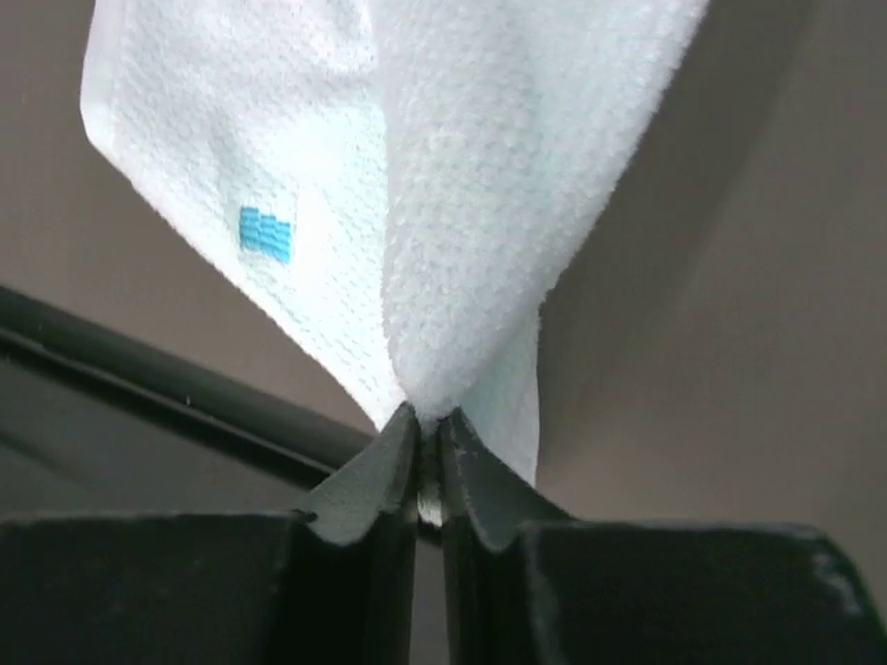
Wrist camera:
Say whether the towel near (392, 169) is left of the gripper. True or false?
true
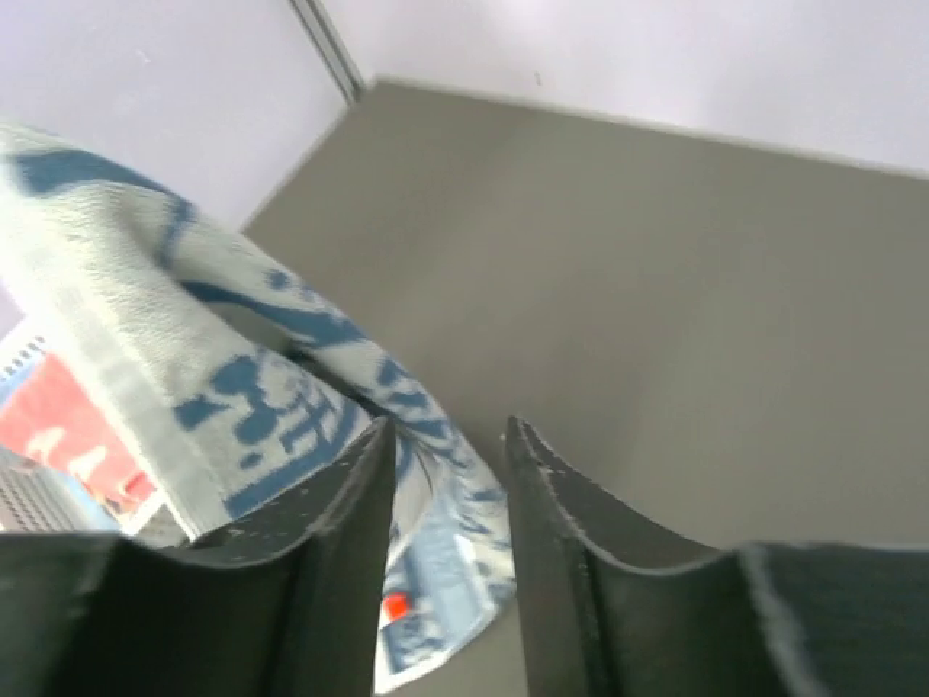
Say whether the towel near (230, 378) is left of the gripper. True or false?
true
